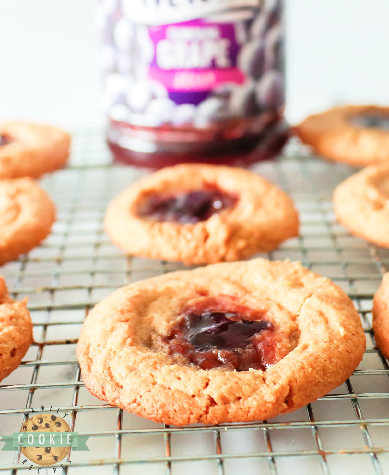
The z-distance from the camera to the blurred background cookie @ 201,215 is 29.4 centimetres.
